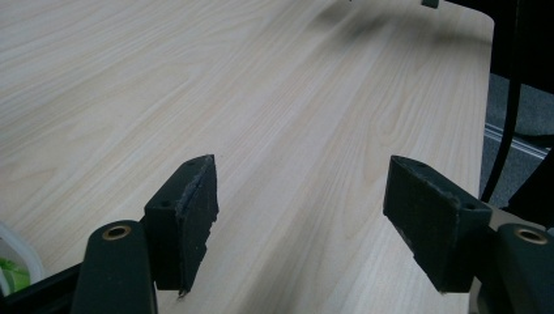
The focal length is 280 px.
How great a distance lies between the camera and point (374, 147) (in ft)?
0.668

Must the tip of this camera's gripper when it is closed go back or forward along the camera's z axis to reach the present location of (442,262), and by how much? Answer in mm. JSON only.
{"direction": "back", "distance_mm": 41}

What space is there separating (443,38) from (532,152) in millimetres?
1164

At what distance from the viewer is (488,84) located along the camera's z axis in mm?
270

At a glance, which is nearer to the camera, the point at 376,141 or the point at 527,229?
the point at 527,229

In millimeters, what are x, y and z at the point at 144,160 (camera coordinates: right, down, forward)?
(-82, 2, 177)

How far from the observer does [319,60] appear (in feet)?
0.868

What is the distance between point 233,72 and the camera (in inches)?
9.49

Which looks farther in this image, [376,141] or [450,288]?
[376,141]

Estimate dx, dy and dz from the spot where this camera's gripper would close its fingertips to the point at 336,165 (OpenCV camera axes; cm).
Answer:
(3.0, -0.1, 7.7)

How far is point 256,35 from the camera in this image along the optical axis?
28.0 cm

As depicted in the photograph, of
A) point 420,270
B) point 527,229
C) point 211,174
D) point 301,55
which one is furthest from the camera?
point 301,55

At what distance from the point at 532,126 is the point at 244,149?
1.549 meters

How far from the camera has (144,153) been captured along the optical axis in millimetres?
180

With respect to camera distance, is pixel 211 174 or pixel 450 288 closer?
pixel 450 288

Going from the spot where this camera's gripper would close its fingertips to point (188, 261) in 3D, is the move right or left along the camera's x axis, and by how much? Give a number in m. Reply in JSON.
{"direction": "left", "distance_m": 0.033}

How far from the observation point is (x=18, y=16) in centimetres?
25.9

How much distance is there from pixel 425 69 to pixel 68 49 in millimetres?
324

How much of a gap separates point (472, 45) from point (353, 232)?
291 mm

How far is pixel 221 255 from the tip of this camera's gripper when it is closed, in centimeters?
6.7

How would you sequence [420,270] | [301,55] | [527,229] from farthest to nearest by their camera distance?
[301,55] > [420,270] > [527,229]

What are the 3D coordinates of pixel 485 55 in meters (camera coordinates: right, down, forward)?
(0.228, -0.110, 0.305)

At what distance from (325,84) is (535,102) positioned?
163.1cm

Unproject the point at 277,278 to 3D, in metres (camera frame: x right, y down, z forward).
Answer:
(0.001, 0.061, 0.141)

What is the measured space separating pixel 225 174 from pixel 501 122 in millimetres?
1460

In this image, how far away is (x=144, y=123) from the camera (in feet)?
0.643

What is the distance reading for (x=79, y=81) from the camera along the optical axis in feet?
0.705
